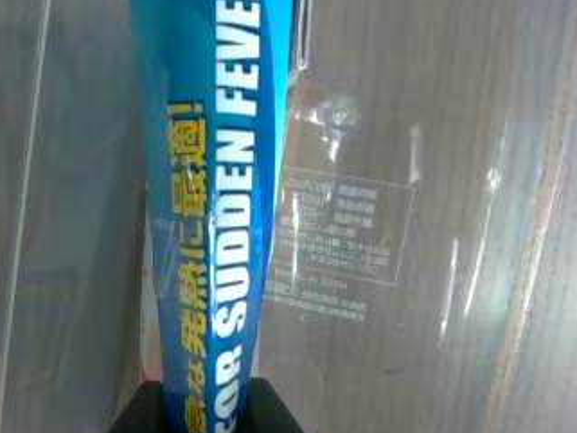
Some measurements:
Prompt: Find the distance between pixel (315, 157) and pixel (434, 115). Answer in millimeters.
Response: 35 millimeters.

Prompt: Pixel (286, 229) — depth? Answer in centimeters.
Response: 18.0 centimeters.

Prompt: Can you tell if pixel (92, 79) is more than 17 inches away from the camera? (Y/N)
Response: N.

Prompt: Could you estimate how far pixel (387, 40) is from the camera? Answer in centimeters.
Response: 17.3 centimeters.

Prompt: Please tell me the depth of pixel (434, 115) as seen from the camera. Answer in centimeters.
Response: 17.3 centimeters.

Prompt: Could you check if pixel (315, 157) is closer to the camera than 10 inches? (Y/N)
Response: Y.

